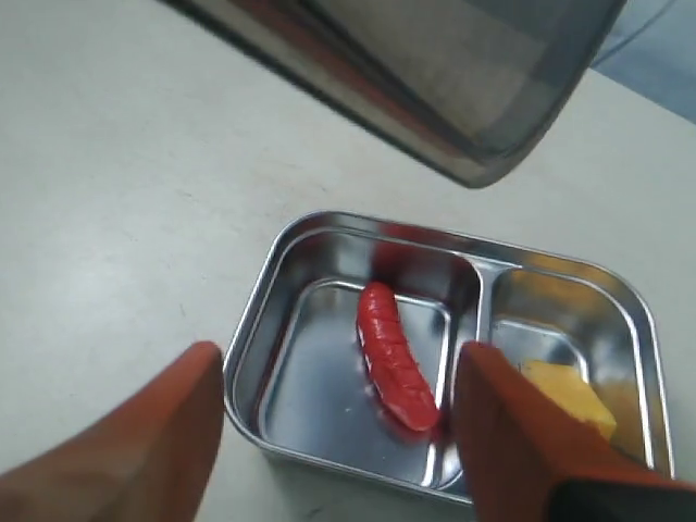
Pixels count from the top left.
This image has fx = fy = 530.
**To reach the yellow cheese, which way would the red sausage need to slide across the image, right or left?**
right

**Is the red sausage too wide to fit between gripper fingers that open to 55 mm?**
No.

